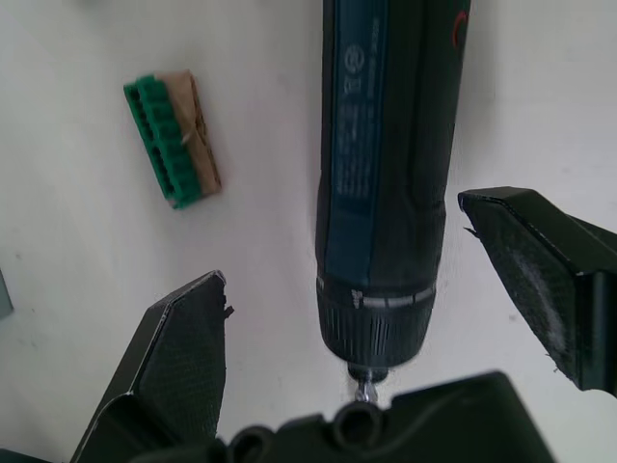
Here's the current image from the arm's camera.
### In this image, is the electric screwdriver at (387, 174) over 10 inches away from the camera?
A) Yes B) No
B

### I want to know how far the point at (166, 357) is from the camera.
A) 2.9 inches B) 6.0 inches
A

### Where along the depth axis is the point at (100, 111), counting from the camera?
A) 7.3 inches B) 4.0 inches C) 13.2 inches D) 2.2 inches
A

### Distance of the point at (207, 389) from the lens?
A) 3.3 inches B) 1.2 inches C) 2.0 inches
A

### Please tell me whether the point at (209, 213) or the point at (365, 231) is farther from the camera.
A) the point at (209, 213) B) the point at (365, 231)
A

